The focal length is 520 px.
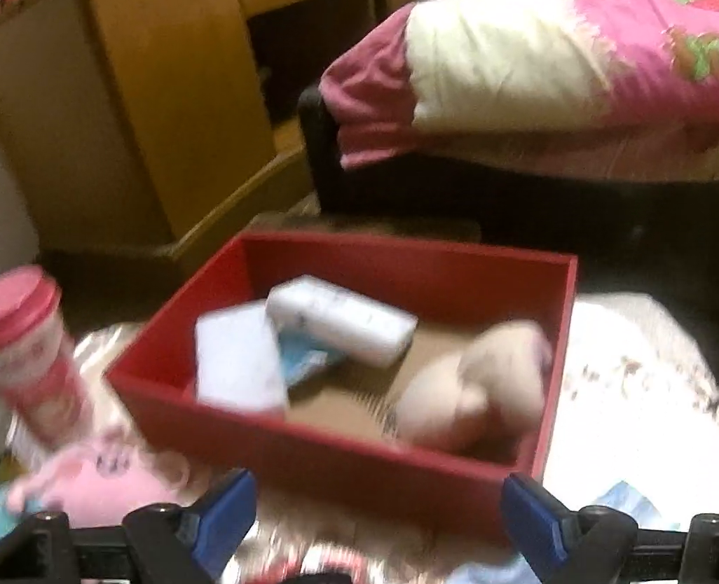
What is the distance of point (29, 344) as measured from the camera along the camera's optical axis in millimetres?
295

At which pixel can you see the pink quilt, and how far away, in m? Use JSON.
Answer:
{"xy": [689, 56], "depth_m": 0.355}

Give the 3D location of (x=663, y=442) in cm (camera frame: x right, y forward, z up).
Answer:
(19.3, 28.0, -9.1)

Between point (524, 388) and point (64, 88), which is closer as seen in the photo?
point (524, 388)

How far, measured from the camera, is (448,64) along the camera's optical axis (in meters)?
0.45

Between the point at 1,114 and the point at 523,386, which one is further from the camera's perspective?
the point at 1,114

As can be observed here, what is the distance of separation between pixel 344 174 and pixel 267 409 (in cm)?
31.5

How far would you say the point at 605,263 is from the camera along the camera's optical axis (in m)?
0.52

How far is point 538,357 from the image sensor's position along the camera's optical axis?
0.26 m

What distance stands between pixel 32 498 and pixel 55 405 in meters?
0.11

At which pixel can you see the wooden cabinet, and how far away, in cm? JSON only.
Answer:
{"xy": [128, 105], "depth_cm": 71.2}

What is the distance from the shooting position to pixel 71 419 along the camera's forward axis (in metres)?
0.34

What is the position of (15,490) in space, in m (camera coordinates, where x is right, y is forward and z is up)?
(-0.192, 0.226, -0.102)

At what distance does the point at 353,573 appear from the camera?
0.25 meters

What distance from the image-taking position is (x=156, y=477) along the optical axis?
26.9 centimetres

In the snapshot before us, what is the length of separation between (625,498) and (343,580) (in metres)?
0.15

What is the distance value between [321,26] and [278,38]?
5.17 inches

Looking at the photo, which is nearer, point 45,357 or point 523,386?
point 523,386

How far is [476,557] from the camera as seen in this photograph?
25.0 cm
